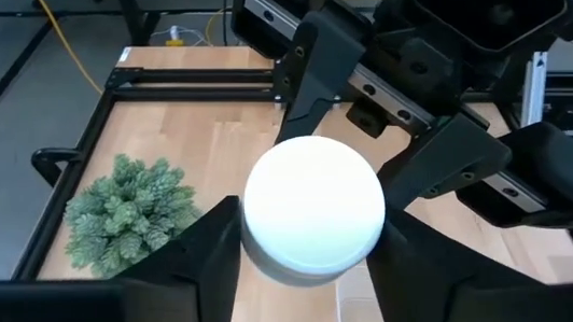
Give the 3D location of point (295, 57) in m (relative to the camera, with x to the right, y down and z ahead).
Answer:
(0.004, -0.051, 0.172)

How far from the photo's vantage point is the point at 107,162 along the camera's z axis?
1.845 feet

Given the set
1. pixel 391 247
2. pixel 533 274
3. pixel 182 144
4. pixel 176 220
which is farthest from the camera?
pixel 182 144

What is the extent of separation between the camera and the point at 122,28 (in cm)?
257.1

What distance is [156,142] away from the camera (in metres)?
0.592

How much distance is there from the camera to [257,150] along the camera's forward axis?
585 millimetres

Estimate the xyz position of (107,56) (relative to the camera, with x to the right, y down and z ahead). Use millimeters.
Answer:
(-1241, -723, 2335)

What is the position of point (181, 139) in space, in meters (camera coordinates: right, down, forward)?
(-0.183, -0.038, 0.599)

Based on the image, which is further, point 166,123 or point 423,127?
point 166,123

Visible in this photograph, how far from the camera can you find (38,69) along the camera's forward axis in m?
2.234

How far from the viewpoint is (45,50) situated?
7.795ft

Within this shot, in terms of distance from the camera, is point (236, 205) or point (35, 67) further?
point (35, 67)

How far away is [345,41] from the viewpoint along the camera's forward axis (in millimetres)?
152

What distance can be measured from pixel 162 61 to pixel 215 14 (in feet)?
6.873

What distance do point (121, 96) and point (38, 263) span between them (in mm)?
330

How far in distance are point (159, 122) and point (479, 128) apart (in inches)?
22.47

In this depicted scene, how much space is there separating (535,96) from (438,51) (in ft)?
1.860

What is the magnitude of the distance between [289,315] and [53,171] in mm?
442

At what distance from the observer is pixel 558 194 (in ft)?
0.520

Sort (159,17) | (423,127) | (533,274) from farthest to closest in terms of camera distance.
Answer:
(159,17) > (533,274) > (423,127)

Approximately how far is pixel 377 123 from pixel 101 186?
0.308m

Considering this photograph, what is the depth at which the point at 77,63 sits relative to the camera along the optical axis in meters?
2.267

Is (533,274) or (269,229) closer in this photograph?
(269,229)
